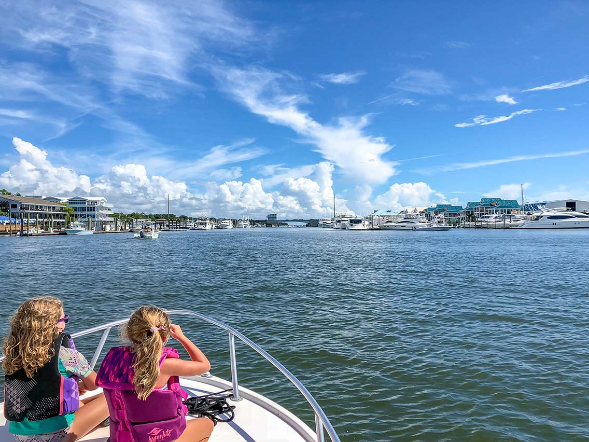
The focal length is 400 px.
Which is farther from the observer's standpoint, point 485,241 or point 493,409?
point 485,241

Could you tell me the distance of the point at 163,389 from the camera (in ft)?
11.4

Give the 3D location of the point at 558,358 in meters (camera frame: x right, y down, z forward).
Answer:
(7.27, 3.78, 11.18)

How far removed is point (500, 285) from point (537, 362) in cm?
1408

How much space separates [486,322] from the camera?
14.9 meters

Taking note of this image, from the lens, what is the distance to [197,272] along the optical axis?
3183cm

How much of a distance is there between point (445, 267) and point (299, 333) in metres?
23.5

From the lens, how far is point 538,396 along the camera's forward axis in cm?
889

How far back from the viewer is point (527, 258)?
134ft

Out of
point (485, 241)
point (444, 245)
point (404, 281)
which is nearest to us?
point (404, 281)

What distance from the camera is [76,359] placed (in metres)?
3.71

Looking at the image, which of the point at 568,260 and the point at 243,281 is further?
the point at 568,260

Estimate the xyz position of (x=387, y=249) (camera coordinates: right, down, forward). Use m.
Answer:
(13.18, 4.15, 57.26)

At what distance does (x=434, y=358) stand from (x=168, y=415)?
9.32 meters

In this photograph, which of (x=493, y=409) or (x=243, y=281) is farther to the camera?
(x=243, y=281)

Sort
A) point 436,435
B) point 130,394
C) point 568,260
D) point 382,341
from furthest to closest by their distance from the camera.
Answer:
1. point 568,260
2. point 382,341
3. point 436,435
4. point 130,394

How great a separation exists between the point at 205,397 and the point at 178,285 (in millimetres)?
21067

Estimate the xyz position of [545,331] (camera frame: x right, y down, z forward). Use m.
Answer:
(8.50, 3.77, 13.77)

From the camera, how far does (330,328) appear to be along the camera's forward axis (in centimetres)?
1432

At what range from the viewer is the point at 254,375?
10.1 metres

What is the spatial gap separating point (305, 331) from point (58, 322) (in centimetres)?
1101

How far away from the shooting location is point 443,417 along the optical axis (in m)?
8.00

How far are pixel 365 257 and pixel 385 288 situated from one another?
859 inches
